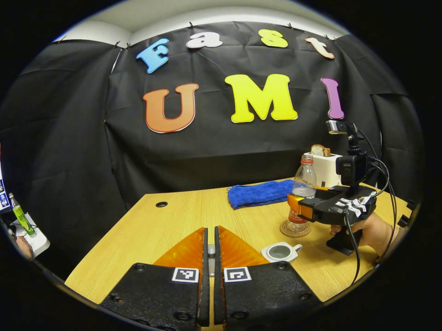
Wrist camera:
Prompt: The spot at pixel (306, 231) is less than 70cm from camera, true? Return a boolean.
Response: true

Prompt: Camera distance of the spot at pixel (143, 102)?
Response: Estimated at 65.4cm.

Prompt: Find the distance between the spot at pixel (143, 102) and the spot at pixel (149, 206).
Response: That's roughly 61.3cm.

